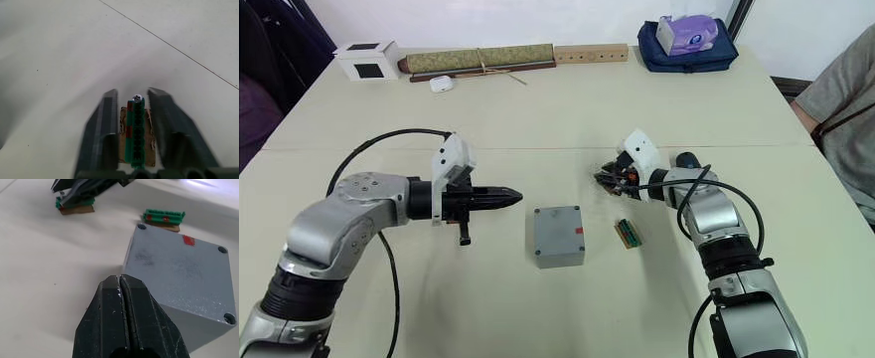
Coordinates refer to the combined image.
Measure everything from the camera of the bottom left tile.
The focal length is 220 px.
<question>The lid located at (181, 257): how wide? A rough figure will do.</question>
<answer>Approximately 70 millimetres</answer>
